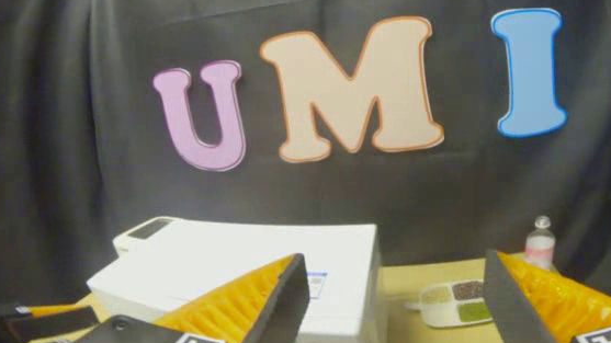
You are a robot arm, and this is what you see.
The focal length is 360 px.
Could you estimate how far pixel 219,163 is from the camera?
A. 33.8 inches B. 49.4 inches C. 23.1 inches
A
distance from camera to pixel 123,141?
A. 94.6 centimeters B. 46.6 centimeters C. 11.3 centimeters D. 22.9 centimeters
A
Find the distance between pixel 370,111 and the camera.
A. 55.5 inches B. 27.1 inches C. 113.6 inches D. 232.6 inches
B
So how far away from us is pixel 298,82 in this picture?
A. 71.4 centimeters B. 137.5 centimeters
A
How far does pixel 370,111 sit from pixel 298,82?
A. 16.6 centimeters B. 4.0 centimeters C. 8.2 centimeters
A
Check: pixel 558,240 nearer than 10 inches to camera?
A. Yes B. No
B
